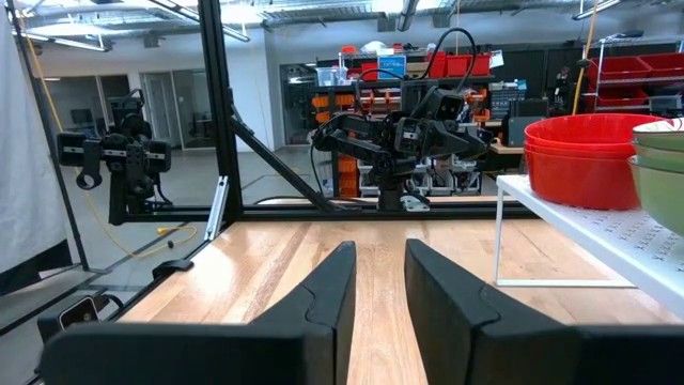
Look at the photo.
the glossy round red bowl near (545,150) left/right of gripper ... right
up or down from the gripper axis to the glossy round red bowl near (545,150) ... down
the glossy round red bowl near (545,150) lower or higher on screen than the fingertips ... higher
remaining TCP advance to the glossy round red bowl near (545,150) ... 22.9 cm
